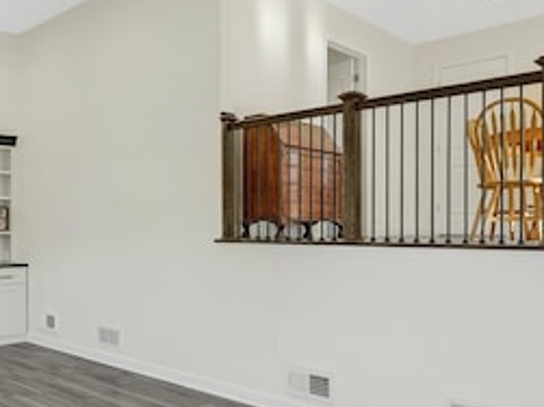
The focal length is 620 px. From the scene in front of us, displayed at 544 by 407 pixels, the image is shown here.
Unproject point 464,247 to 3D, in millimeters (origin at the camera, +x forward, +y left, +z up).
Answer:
(3282, -1020, -246)

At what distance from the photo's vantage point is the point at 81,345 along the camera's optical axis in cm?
588

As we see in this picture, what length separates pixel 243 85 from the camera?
16.3ft

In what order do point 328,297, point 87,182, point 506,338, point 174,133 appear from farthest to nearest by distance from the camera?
point 87,182 → point 174,133 → point 328,297 → point 506,338

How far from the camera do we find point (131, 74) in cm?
552

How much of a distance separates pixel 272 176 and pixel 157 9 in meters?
1.95

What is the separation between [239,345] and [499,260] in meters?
2.01

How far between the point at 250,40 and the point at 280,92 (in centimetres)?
54

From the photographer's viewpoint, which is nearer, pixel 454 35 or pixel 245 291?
pixel 245 291

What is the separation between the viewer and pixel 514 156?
466 cm

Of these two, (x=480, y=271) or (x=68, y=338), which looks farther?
(x=68, y=338)

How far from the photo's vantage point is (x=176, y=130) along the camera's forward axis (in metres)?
5.01

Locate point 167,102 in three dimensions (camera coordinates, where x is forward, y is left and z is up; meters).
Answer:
(5.12, 0.84, 0.79)

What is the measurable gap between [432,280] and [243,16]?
2733mm

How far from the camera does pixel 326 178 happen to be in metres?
4.70

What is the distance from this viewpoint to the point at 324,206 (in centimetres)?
465

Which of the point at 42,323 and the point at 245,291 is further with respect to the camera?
the point at 42,323

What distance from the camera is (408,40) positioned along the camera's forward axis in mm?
7685

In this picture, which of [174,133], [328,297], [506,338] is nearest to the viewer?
[506,338]

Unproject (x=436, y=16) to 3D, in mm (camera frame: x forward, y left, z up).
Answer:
(6892, -1748, 1952)

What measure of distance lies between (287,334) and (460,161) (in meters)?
4.14

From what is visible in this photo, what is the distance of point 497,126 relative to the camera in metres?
4.87

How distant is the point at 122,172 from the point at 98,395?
200 centimetres
